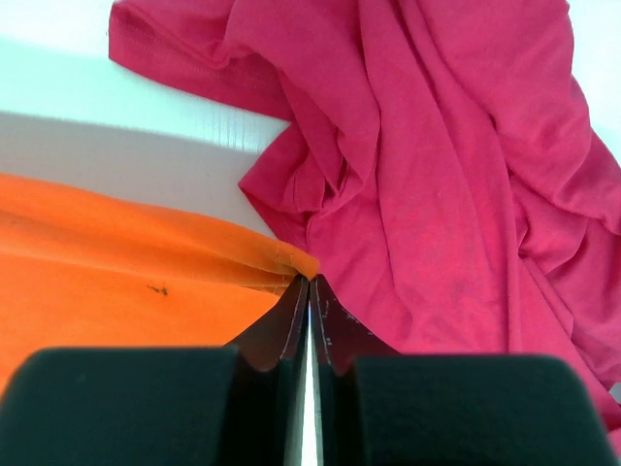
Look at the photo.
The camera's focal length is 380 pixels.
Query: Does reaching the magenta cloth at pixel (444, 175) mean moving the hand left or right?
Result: right
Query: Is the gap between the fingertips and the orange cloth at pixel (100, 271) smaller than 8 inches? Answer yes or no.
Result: yes
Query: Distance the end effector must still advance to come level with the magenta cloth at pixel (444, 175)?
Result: about 3.4 inches
